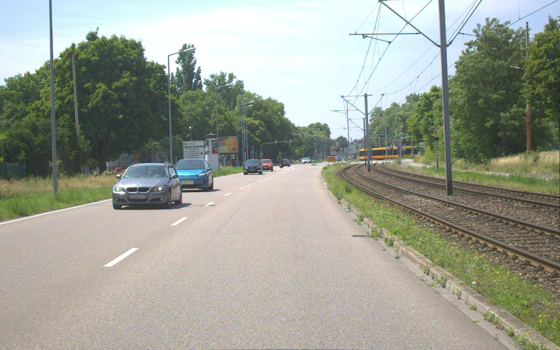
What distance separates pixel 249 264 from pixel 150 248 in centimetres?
299

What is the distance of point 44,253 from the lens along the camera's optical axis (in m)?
15.7

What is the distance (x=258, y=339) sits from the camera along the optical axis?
835 centimetres

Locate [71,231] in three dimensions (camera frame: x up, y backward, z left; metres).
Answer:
(-1.23, -20.48, 4.23)

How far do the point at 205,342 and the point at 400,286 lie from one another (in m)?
4.12

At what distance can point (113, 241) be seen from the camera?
58.8 feet

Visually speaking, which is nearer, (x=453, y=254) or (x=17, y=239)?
(x=453, y=254)

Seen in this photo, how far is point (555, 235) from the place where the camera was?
1824 centimetres

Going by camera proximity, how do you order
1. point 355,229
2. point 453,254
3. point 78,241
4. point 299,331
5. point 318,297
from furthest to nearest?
1. point 355,229
2. point 78,241
3. point 453,254
4. point 318,297
5. point 299,331

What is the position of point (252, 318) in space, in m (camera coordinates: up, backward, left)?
(-1.38, -9.42, 0.24)

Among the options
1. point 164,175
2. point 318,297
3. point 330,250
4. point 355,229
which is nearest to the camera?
point 318,297

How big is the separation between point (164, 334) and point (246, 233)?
11.3 m

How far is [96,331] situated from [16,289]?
323 centimetres

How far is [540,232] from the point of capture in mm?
19187

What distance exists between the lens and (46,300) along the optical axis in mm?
10632

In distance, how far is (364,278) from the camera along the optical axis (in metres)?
12.5

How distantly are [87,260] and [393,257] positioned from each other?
15.2ft

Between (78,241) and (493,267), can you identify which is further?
(78,241)

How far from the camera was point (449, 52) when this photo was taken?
3621 centimetres

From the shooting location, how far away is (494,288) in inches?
402

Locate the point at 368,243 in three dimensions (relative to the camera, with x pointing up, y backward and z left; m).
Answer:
(-1.27, -17.71, -1.61)

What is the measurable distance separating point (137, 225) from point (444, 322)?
44.9 ft

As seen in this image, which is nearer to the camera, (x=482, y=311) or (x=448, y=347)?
(x=448, y=347)
